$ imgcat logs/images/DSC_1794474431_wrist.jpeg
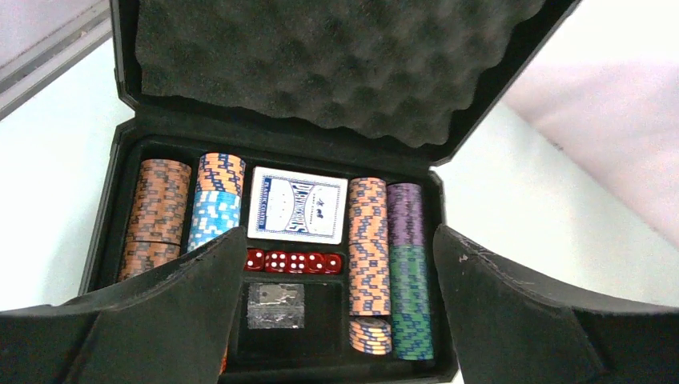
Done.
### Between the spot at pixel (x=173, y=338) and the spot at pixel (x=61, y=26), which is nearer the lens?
The spot at pixel (x=173, y=338)

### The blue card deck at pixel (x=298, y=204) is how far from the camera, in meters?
0.334 metres

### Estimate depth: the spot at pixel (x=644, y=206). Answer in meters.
0.606 metres

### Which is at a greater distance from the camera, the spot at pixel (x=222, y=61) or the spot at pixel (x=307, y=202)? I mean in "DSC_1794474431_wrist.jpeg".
The spot at pixel (x=307, y=202)

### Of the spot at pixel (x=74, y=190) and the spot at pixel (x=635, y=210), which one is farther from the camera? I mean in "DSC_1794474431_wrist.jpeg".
The spot at pixel (x=635, y=210)

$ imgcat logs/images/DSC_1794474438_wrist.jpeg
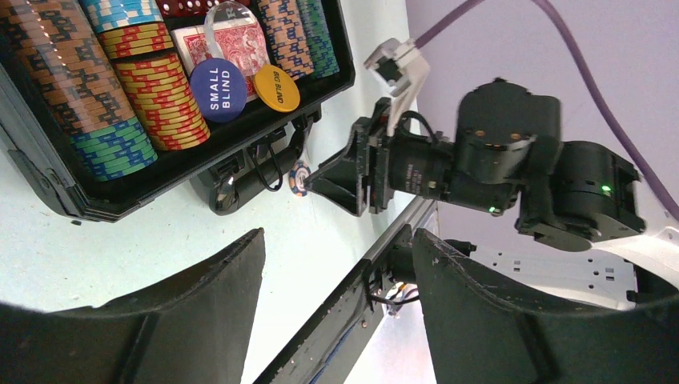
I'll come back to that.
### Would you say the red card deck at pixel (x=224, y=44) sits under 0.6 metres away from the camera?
Yep

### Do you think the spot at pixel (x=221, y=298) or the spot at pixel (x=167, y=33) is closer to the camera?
The spot at pixel (x=221, y=298)

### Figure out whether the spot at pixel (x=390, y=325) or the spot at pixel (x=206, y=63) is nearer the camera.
The spot at pixel (x=206, y=63)

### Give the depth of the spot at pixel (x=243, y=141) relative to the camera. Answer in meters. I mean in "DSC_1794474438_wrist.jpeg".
0.263 metres

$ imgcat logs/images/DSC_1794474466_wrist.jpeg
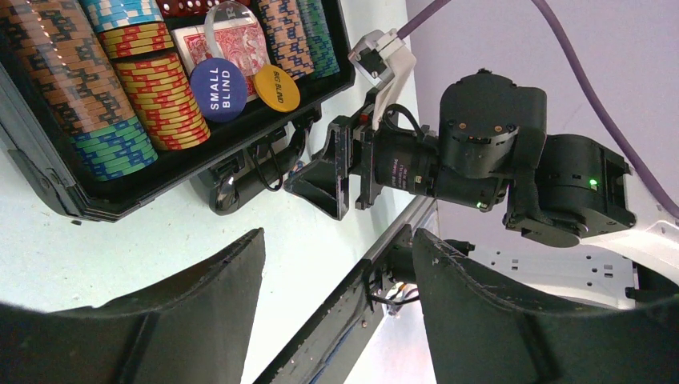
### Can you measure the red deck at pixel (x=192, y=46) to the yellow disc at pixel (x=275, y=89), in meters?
0.078 metres

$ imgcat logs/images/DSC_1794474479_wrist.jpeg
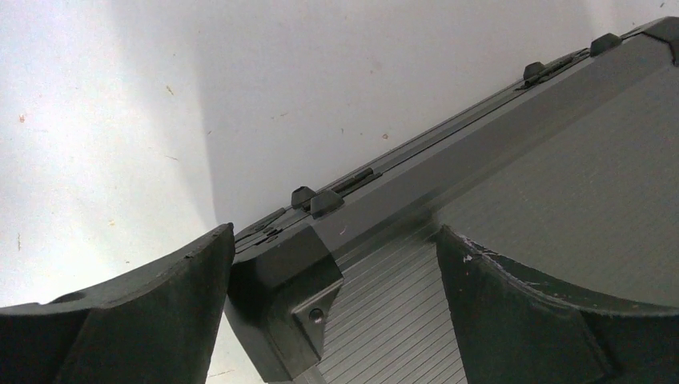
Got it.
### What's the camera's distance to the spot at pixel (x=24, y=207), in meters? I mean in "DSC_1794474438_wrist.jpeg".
0.191 metres

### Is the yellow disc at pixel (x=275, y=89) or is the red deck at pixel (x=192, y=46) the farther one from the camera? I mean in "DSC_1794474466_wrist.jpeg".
The yellow disc

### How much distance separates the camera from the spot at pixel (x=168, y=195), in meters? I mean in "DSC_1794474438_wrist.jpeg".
0.264 metres

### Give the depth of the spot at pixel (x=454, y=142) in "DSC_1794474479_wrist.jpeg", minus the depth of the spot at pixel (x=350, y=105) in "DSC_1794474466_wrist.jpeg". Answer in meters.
-0.336 metres

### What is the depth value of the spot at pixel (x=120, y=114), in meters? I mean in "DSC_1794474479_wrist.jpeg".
0.195 metres

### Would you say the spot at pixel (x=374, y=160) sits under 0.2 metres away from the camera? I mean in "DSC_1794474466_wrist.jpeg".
Nope

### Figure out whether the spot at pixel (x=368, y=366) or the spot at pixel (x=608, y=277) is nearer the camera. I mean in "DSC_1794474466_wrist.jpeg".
The spot at pixel (x=608, y=277)

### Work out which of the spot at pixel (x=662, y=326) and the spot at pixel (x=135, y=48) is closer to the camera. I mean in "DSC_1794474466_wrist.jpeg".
The spot at pixel (x=662, y=326)

